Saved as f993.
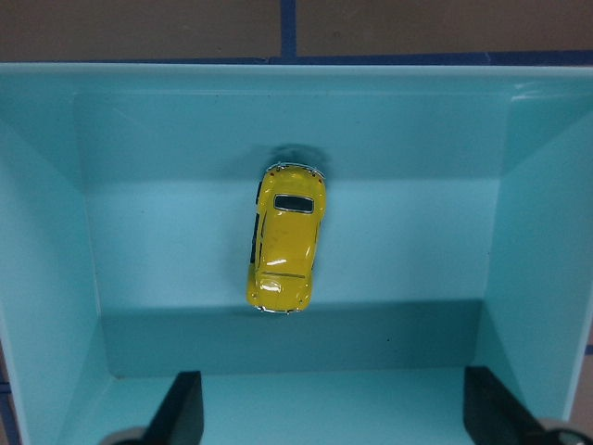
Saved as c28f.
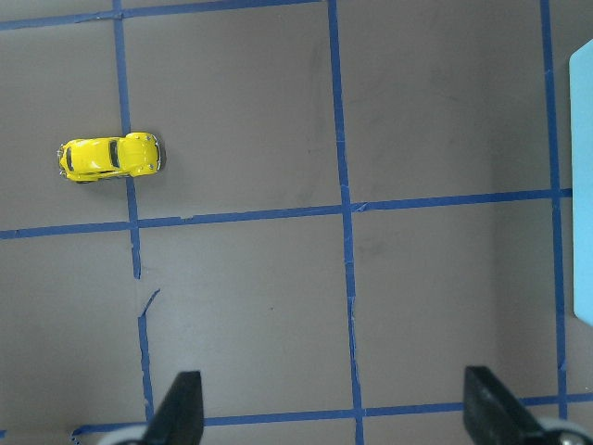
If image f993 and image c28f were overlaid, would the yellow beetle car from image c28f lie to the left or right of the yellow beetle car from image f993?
left

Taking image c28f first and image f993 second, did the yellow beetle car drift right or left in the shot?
right

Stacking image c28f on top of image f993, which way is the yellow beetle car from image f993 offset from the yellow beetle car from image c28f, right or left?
right

